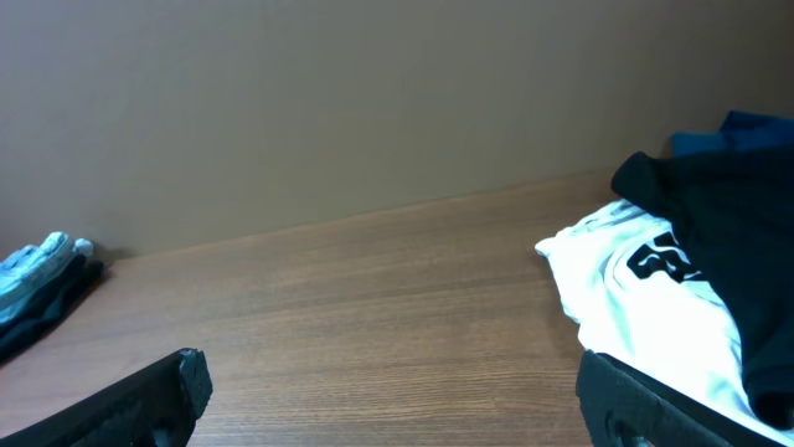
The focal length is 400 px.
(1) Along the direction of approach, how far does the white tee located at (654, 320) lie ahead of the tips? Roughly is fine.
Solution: Looks like 0.17 meters.
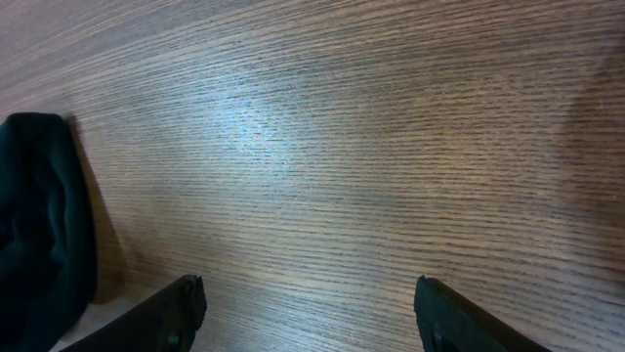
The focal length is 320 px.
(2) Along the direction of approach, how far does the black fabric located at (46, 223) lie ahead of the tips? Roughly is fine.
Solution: Looks like 0.15 meters.
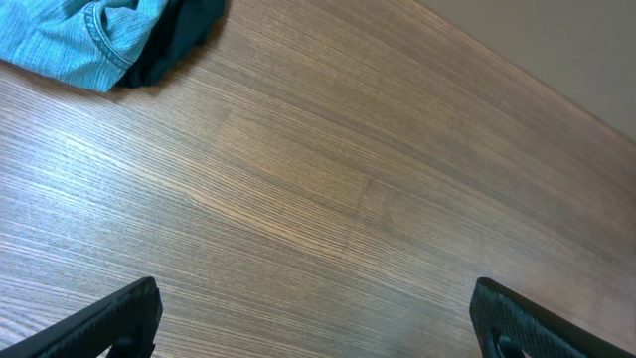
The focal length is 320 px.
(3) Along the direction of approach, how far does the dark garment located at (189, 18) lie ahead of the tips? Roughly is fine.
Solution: Looks like 0.27 meters.
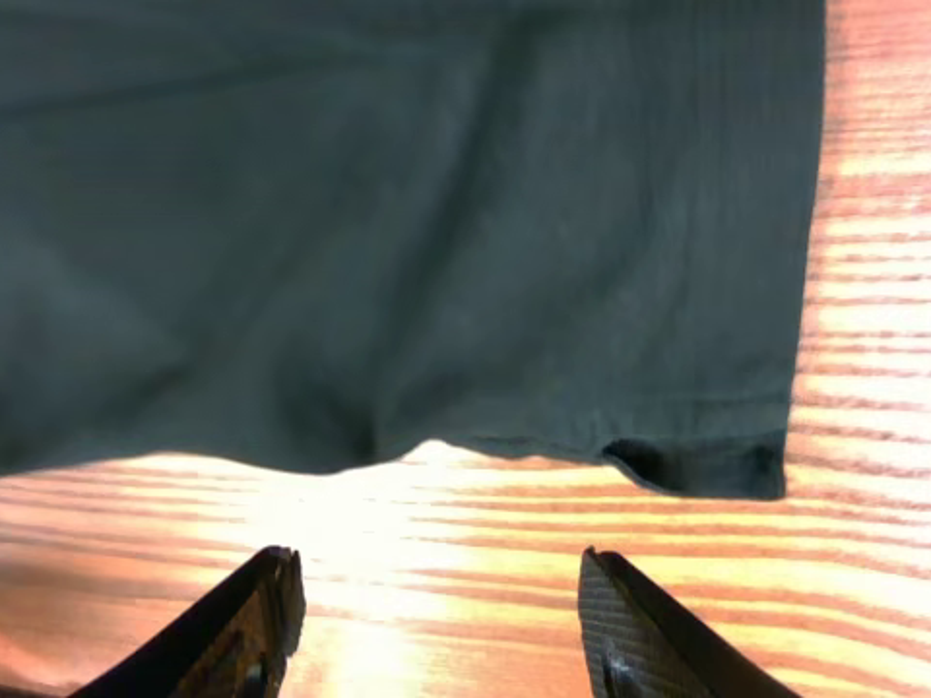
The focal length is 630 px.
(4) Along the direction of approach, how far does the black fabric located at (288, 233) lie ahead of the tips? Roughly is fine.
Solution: Looks like 0.08 meters.
